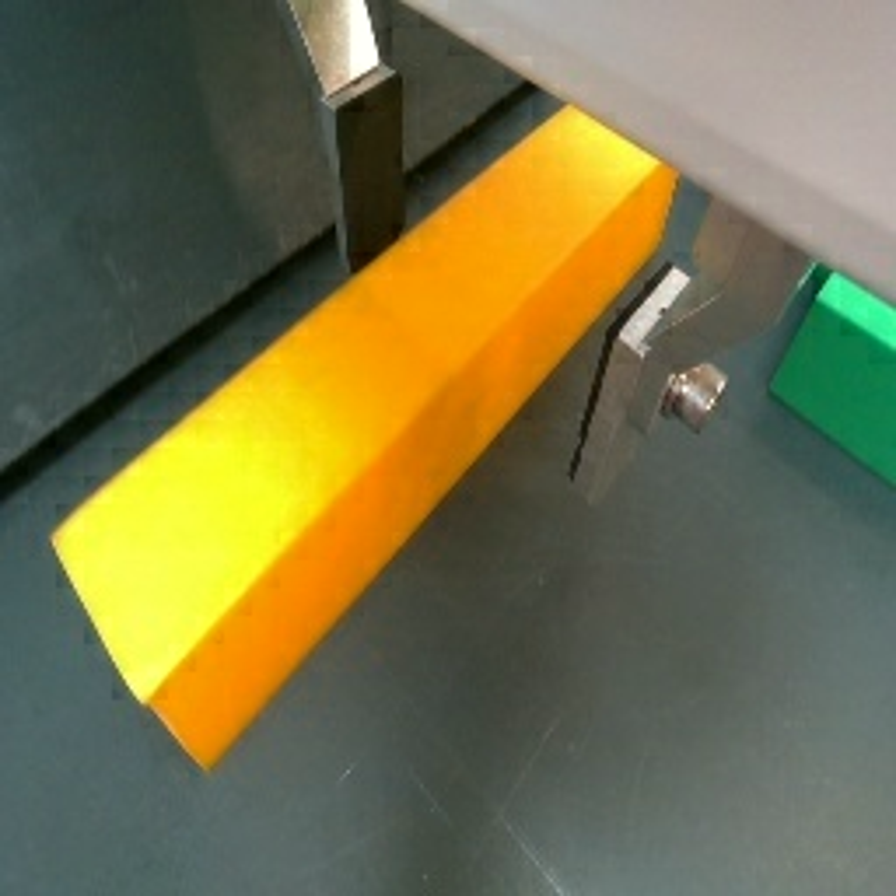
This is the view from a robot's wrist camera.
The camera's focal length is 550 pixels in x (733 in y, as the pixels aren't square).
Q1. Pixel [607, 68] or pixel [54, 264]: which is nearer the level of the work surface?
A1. pixel [54, 264]

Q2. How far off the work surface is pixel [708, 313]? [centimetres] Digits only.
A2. 6.6

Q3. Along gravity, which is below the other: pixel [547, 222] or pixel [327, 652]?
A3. pixel [327, 652]

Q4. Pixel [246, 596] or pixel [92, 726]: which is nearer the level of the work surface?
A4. pixel [92, 726]

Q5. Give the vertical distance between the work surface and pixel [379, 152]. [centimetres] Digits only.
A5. 4.6

